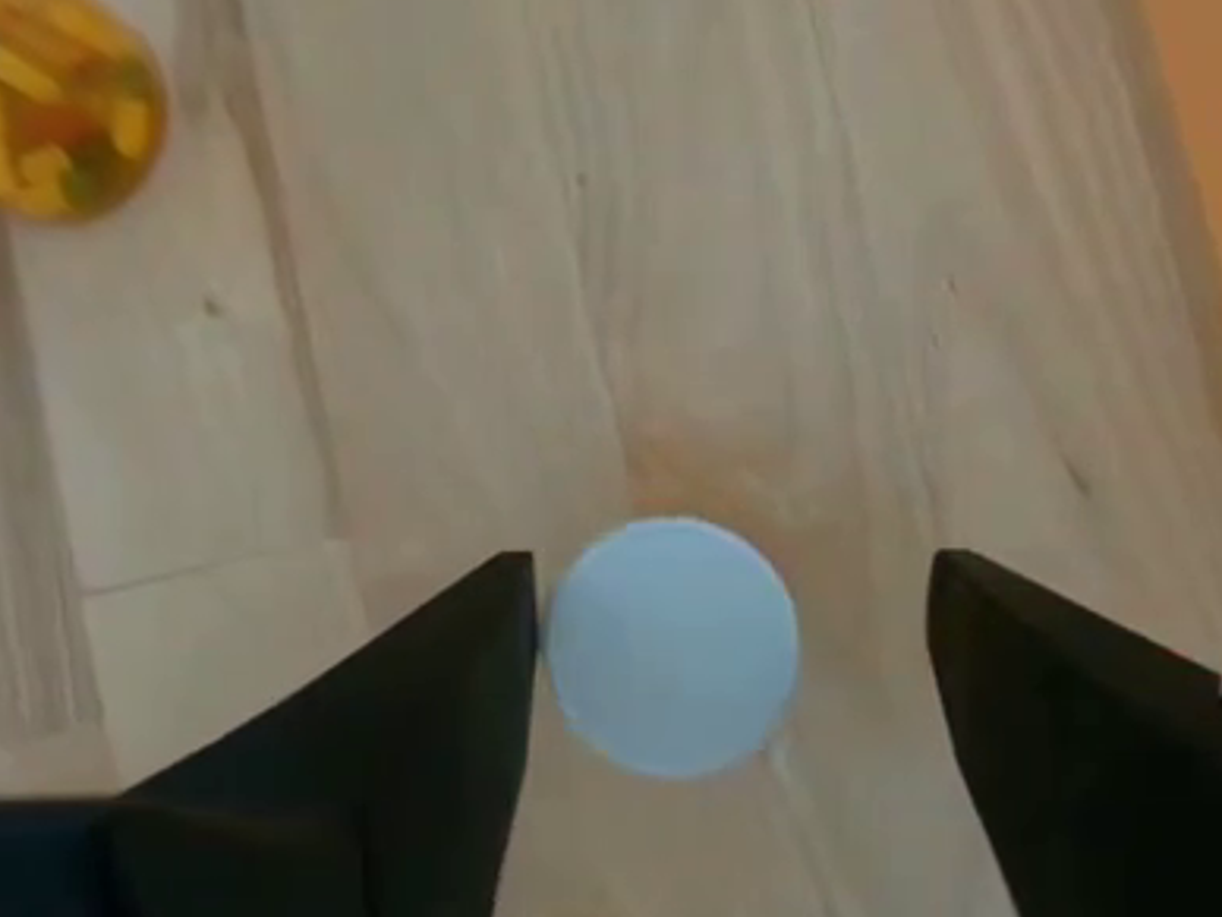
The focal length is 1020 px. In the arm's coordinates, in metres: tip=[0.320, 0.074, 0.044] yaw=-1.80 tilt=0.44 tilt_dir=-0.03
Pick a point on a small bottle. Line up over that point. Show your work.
Small bottle: at (675, 644)
Spot straight below the gripper: (730, 588)
Gap right in the image ≈ -0.006 m
Gap up in the image ≈ -0.005 m
Image right, in the arm's axes = (cos(yaw), sin(yaw)) = (cos(-1.80), sin(-1.80)) = (-0.227, -0.974)
Image up, in the arm's axes = (-sin(yaw), cos(yaw)) = (0.974, -0.227)
Move = gap right × image right + gap up × image up = -0.006 × (-0.227, -0.974) + (-0.005) × (0.974, -0.227) = (-0.004, 0.007) m
New position = tip + move = (0.320, 0.074) + (-0.004, 0.007) = (0.316, 0.081) m
Length of the move = √((-0.004)² + 0.007²) = 0.008 m
Already lined up (within 0.02 m)? 0.008 < 0.02, so yes
